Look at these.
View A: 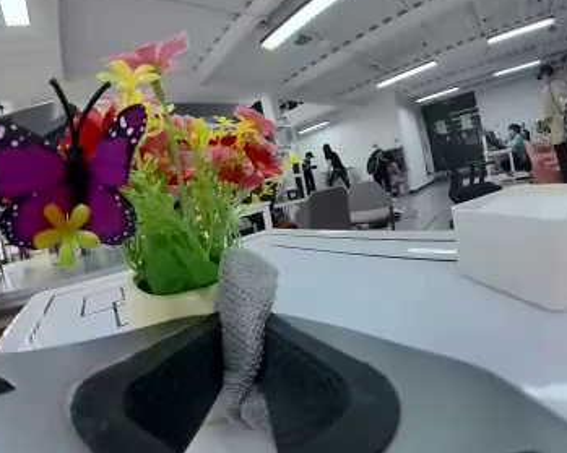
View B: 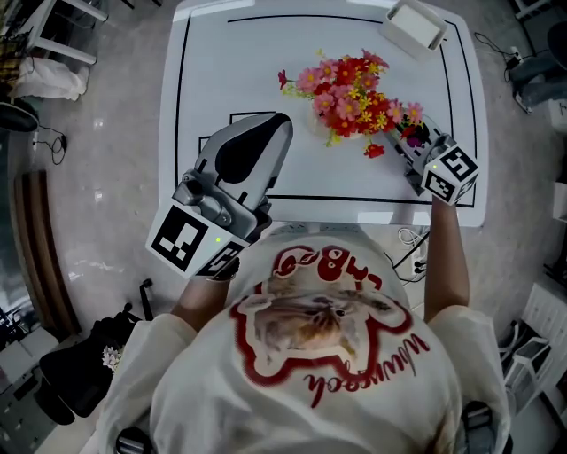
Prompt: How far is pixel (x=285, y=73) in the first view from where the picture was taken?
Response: I'd estimate 13.1 feet.

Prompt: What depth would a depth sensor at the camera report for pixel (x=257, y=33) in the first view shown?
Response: Roughly 8.4 feet.

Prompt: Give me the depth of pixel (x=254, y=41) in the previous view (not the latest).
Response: The camera is 9.1 feet from pixel (x=254, y=41) in the previous view (not the latest).

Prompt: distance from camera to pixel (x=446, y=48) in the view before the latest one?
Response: 12.3 feet or so.

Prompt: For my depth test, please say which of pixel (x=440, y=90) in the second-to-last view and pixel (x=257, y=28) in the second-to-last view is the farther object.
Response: Pixel (x=440, y=90) in the second-to-last view is more distant.

